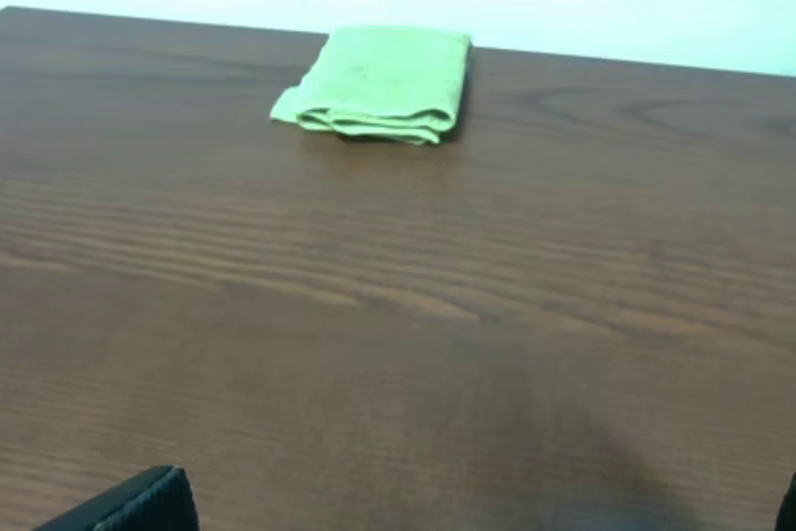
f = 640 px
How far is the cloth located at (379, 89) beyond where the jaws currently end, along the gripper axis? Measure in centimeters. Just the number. 39.8
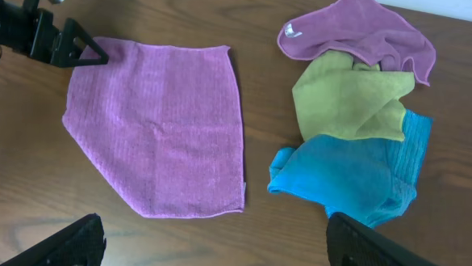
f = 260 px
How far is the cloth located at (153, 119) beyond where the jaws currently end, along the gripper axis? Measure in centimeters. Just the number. 33.5
